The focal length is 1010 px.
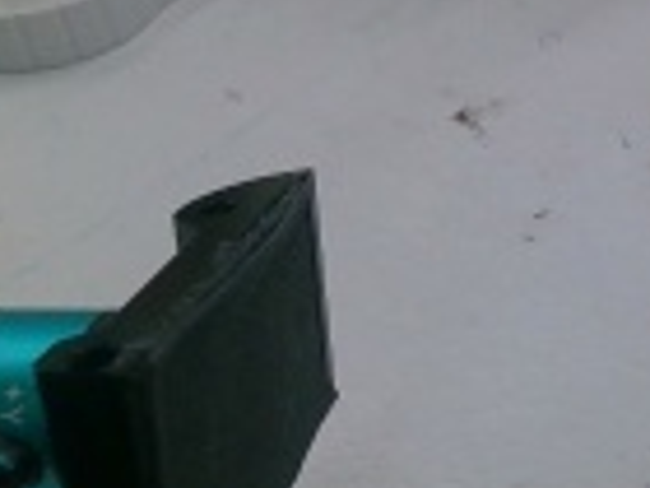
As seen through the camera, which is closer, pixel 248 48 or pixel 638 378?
pixel 638 378

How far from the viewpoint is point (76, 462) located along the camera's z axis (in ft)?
0.256

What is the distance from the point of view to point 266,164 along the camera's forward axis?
9.42 inches

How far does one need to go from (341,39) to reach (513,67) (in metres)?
0.047

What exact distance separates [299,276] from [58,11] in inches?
7.60

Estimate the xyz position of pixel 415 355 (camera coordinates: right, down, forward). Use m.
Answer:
(0.017, 0.021, 0.192)

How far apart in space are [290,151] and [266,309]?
14.9cm

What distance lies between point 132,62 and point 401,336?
12.0 centimetres

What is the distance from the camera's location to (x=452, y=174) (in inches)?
8.95

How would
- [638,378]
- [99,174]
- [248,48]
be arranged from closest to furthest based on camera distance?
[638,378], [99,174], [248,48]

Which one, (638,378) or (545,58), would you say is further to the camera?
(545,58)

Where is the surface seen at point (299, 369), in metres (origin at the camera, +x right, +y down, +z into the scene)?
(-0.002, 0.012, 0.103)

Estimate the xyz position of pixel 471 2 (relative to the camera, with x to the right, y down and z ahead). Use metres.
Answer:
(0.040, -0.067, 0.279)

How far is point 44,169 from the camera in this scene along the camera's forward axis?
0.249 metres

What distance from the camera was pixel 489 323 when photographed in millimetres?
195

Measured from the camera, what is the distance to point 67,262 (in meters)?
0.224

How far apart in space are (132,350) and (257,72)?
0.196 meters

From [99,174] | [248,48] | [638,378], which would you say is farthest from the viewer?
[248,48]

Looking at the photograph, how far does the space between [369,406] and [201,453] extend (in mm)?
105

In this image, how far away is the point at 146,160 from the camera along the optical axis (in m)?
0.246

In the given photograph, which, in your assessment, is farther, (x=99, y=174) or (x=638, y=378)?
(x=99, y=174)

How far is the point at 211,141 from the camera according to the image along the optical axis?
0.815 ft

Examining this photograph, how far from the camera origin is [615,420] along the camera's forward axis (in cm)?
17.3
